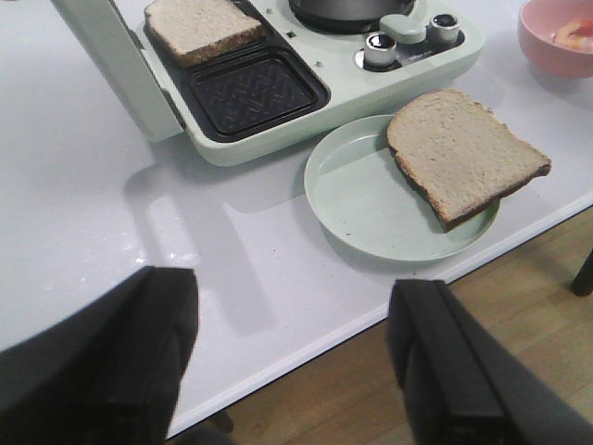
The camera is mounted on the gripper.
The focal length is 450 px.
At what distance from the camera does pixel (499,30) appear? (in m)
around 0.620 metres

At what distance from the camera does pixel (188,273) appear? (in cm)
around 11.2 centimetres

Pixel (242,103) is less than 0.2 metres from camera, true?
no

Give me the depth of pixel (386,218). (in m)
around 0.433 metres

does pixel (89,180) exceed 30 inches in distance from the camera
no

